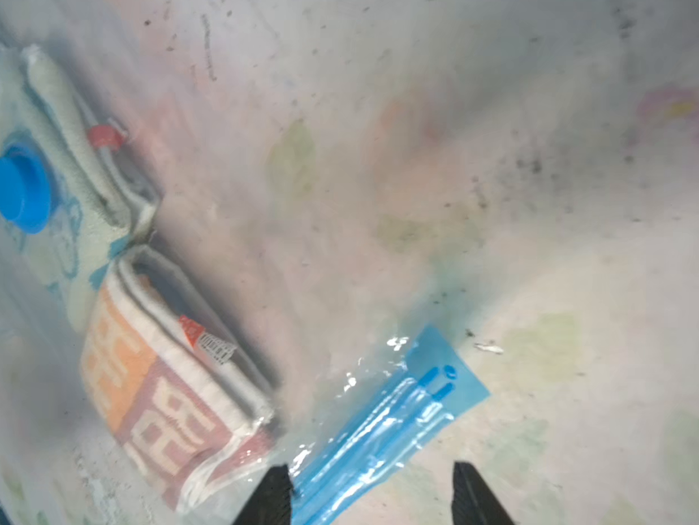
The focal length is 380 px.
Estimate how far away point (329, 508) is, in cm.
24.0
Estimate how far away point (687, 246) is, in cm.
12.9
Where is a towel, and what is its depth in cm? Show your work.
Position in the image: (177, 391)
Edges: (101, 287), (242, 478)
Size in pixels = √((242 - 101)² + (478 - 287)²) = 237 px
True size ≈ 14.9 cm
Depth = focal length × true size / size in pixels = 380 × 14.9 / 237 = 23.9 cm
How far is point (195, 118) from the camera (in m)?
0.211
